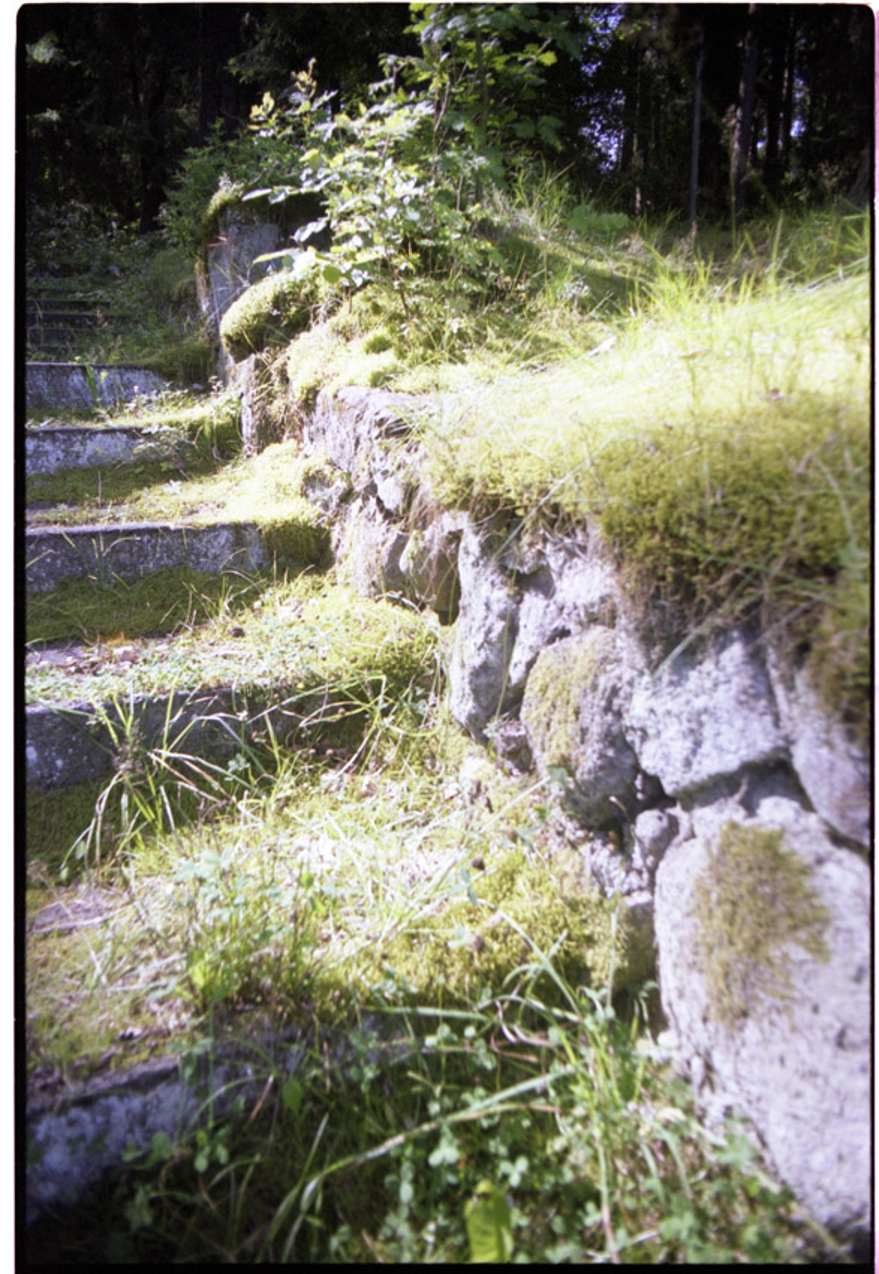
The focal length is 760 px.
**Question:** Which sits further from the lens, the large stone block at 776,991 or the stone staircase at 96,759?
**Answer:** the stone staircase

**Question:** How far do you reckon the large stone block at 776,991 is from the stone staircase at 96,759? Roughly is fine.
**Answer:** 134 cm

